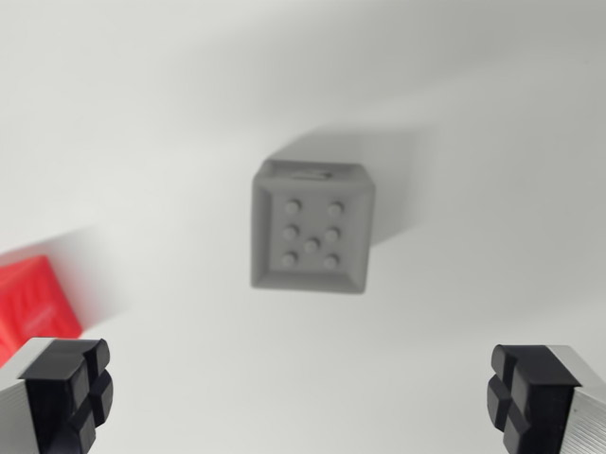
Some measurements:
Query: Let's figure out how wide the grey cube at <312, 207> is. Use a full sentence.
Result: For the grey cube at <312, 207>, the width is 54 millimetres.
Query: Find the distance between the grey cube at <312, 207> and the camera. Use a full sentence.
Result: The grey cube at <312, 207> lies at roughly 218 millimetres from the camera.
